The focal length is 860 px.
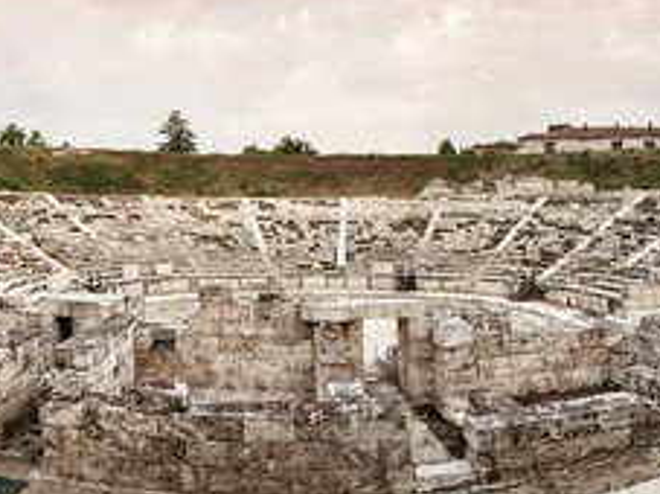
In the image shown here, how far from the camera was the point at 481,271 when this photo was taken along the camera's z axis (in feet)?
92.2

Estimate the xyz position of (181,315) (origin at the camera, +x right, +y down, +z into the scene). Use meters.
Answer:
(-4.18, 1.92, 23.85)

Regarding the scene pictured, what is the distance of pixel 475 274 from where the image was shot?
91.5ft

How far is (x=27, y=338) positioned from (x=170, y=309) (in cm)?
986

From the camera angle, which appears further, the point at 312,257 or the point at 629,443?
the point at 312,257

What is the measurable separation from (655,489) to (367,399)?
381 centimetres

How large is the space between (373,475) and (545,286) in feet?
52.4

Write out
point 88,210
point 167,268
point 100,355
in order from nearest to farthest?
point 100,355
point 167,268
point 88,210

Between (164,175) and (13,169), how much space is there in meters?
7.03

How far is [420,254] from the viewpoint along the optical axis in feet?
101

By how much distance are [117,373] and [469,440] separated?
264 inches

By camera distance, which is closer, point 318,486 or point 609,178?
point 318,486

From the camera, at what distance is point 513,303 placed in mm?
24298

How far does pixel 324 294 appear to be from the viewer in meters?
26.4

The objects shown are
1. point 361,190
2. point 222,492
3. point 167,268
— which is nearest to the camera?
point 222,492

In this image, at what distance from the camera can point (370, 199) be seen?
38244 millimetres

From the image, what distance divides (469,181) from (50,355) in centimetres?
2839

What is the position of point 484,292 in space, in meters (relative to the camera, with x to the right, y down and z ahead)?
(4.73, 1.39, 26.63)

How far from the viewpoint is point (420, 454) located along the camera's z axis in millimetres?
12843

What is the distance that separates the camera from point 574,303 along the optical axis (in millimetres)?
24082

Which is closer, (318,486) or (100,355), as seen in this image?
(318,486)

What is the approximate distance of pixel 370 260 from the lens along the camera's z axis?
3007 centimetres

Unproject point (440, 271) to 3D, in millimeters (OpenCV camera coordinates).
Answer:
(3648, 821, 28644)
